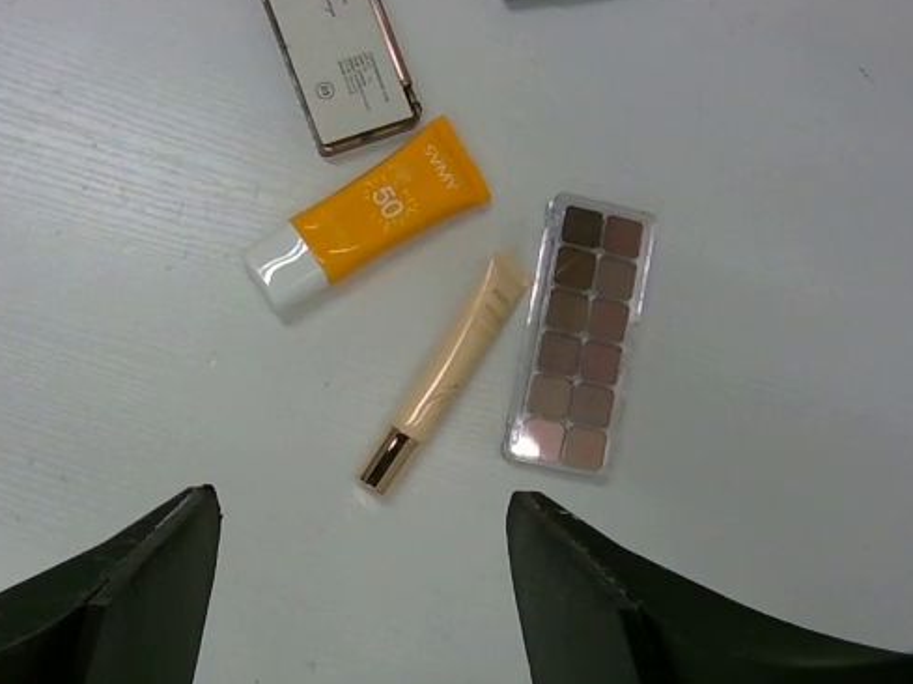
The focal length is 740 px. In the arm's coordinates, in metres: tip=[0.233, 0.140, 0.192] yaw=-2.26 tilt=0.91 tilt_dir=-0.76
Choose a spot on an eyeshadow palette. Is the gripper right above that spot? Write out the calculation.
Eyeshadow palette: pixel (596, 245)
Going straight down, the gripper lands at: (328, 471)
Offset right in the picture ≈ 0.127 m
Offset up in the picture ≈ 0.106 m
Picture right, in the arm's axes = (cos(yaw), sin(yaw)) = (cos(-2.26), sin(-2.26)) = (-0.636, -0.772)
Picture up, in the arm's axes = (-sin(yaw), cos(yaw)) = (0.772, -0.636)
Move = offset right · picture right + offset up · picture up = 0.127 · (-0.636, -0.772) + 0.106 · (0.772, -0.636) = (0.001, -0.165) m
New position = tip + move = (0.233, 0.140) + (0.001, -0.165) = (0.234, -0.025) m
Distance to move = √(0.001² + (-0.165)²) = 0.165 m
Lined up (within 0.02 m)? 0.165 ≥ 0.02, so no
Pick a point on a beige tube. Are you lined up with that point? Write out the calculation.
Beige tube: pixel (491, 301)
Going straight down, the gripper lands at: (328, 471)
Offset right in the picture ≈ 0.073 m
Offset up in the picture ≈ 0.077 m
Picture right, in the arm's axes = (cos(yaw), sin(yaw)) = (cos(-2.26), sin(-2.26)) = (-0.636, -0.772)
Picture up, in the arm's axes = (-sin(yaw), cos(yaw)) = (0.772, -0.636)
Move = offset right · picture right + offset up · picture up = 0.073 · (-0.636, -0.772) + 0.077 · (0.772, -0.636) = (0.013, -0.105) m
New position = tip + move = (0.233, 0.140) + (0.013, -0.105) = (0.246, 0.035) m
Distance to move = √(0.013² + (-0.105)²) = 0.106 m
Lined up (within 0.02 m)? 0.106 ≥ 0.02, so no
